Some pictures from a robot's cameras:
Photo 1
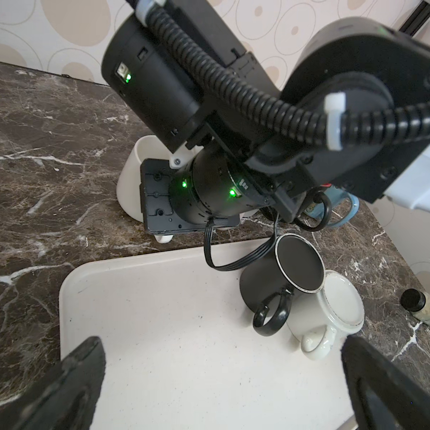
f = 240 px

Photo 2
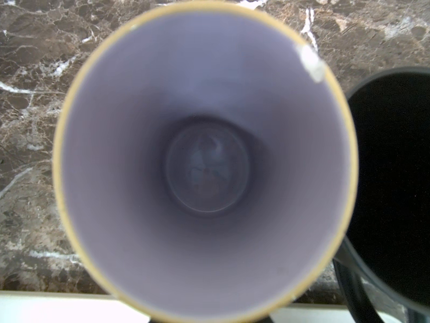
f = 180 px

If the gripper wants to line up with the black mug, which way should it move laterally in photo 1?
Right.
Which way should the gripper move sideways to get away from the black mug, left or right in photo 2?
Left.
